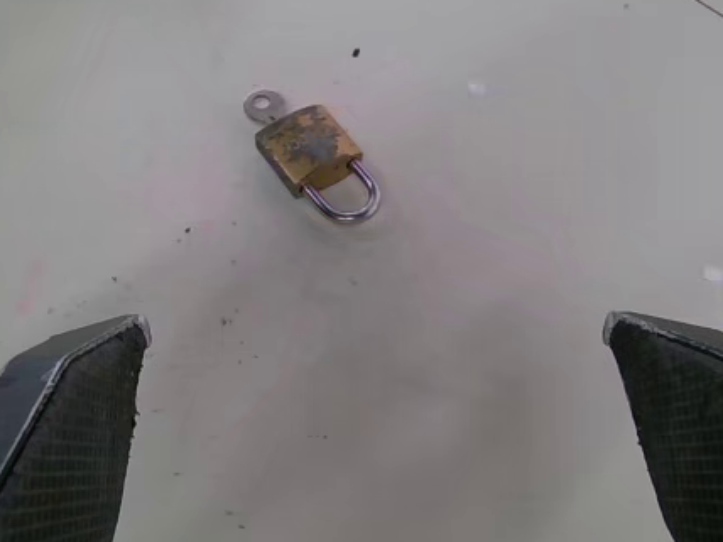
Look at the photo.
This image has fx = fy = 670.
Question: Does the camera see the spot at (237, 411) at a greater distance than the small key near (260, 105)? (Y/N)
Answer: N

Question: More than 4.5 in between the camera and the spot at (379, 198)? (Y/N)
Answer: Y

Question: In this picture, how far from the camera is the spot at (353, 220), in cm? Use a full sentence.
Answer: From the viewpoint of this photo, the spot at (353, 220) is 19.4 cm away.

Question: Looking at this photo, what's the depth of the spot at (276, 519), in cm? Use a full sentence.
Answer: The spot at (276, 519) sits 13.2 cm from the camera.

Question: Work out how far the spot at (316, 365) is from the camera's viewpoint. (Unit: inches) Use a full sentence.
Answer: The depth of the spot at (316, 365) is 6.6 in.

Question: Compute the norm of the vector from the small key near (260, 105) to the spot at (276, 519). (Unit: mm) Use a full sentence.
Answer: The distance of the small key near (260, 105) from the spot at (276, 519) is about 134 mm.

